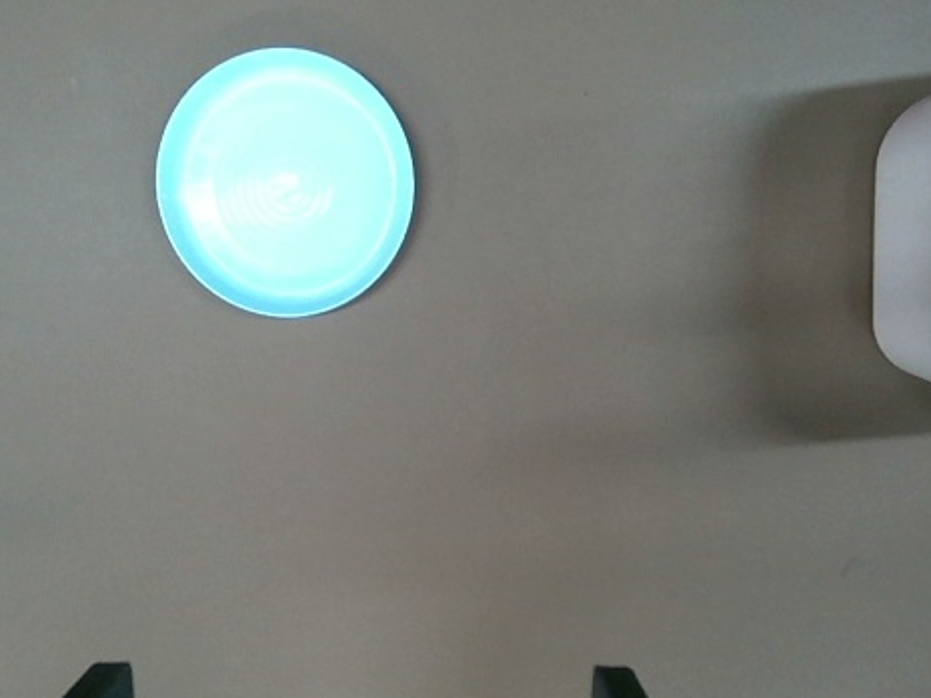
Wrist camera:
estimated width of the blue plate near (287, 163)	184mm
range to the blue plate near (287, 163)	559mm
